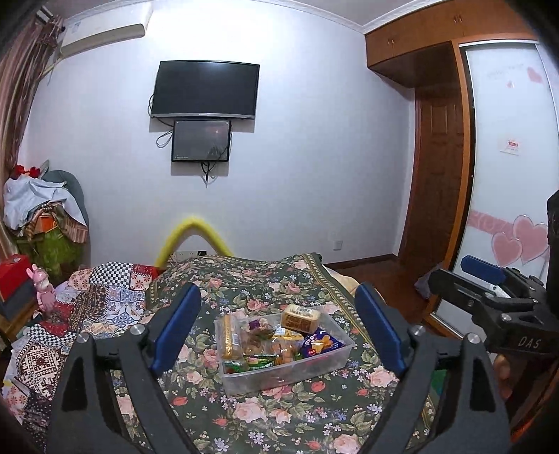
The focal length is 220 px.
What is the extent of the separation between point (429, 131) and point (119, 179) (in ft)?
9.097

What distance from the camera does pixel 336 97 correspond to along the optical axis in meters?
1.558

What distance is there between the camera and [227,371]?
297 mm

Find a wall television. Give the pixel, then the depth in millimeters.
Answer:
(205, 90), 1178 millimeters

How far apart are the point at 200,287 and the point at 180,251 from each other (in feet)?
3.330

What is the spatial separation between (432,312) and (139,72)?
2690 millimetres

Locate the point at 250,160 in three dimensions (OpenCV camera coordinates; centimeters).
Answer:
(-21.0, -47.8, 149.6)

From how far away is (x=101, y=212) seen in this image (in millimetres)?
1194

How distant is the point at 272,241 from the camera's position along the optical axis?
1.743m

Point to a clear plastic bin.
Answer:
(289,373)

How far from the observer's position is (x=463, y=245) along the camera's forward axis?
995 millimetres

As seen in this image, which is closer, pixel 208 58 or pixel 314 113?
pixel 208 58

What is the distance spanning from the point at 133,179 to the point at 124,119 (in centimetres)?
44.9

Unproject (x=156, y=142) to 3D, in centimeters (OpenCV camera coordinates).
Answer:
(-83.7, -57.6, 123.3)

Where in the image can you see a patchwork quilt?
(65, 326)

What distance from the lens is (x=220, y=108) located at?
1255mm

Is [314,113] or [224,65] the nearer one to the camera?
[224,65]

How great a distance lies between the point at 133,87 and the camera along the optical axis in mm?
1033

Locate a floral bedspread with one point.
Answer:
[279, 418]

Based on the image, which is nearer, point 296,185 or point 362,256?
point 296,185

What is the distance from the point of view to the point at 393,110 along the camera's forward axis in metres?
1.779
